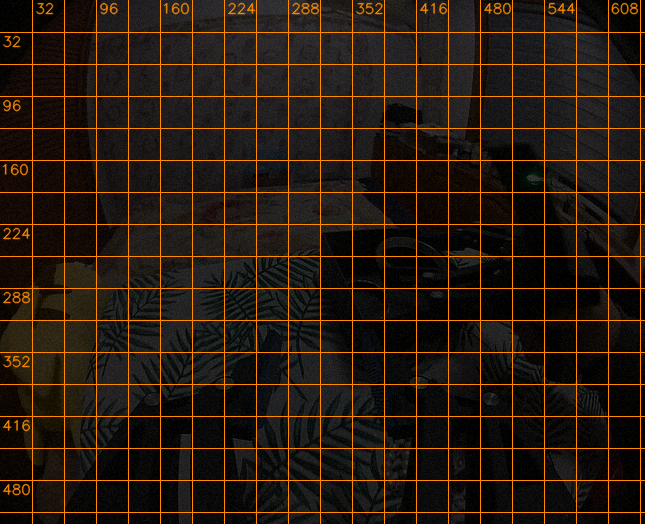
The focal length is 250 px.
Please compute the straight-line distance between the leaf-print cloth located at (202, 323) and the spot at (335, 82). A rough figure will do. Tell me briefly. Close to 2.1 m.
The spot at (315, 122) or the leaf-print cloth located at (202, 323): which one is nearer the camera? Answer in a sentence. The leaf-print cloth located at (202, 323) sits closer.
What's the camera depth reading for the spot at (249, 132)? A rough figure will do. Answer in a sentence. The spot at (249, 132) sits about 1.7 m away.
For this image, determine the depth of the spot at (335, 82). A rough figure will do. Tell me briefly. Close to 1.6 m.
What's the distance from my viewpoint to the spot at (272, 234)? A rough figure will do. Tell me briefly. 0.9 m from the camera.
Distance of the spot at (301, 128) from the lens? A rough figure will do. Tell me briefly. About 1.8 m from the camera.
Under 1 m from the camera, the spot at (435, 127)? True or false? false
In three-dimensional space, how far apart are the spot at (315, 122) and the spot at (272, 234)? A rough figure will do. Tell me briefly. About 1.4 m.
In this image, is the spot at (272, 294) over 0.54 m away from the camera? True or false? false
